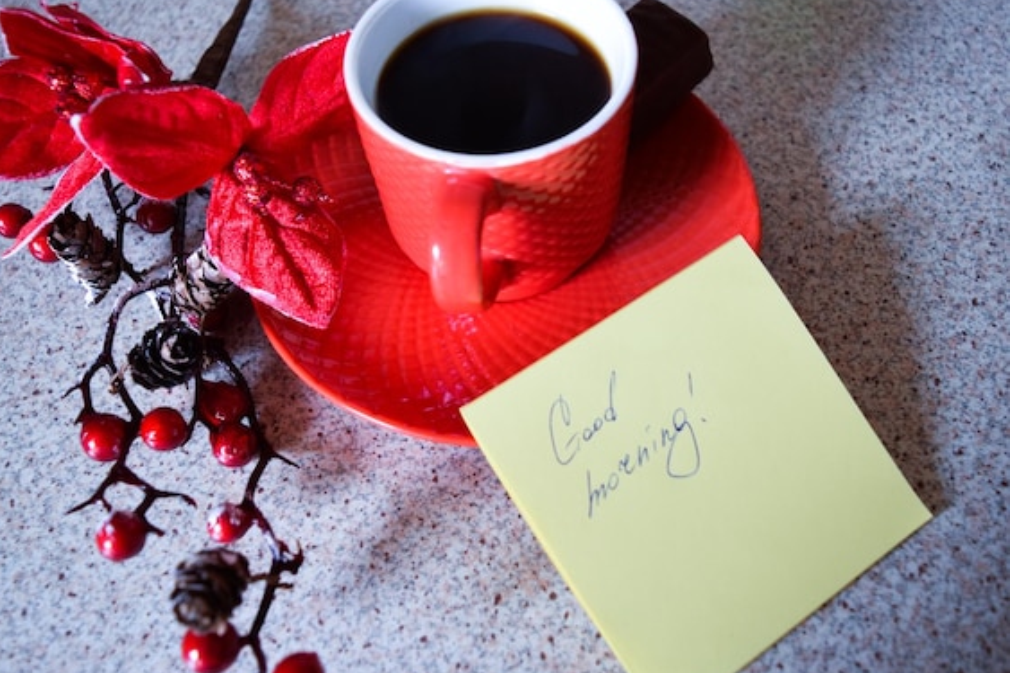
**Question:** How far does the red saucer at 506,338 sit from the dark chocolate piece at 664,61, in centimetres? A rough figure will do.
**Answer:** 8 cm

**Question:** In the real world, how long is the red saucer, in centimetres? A rough figure will do.
**Answer:** 12 cm

**Question:** Does a 2.4 cm opening suffice to grasp the small pine cone at 85,253 across its width?
**Answer:** Yes

**Question:** please estimate depth for the red saucer
Measure in centimetres. A rough figure will do.
**Answer:** 33 cm

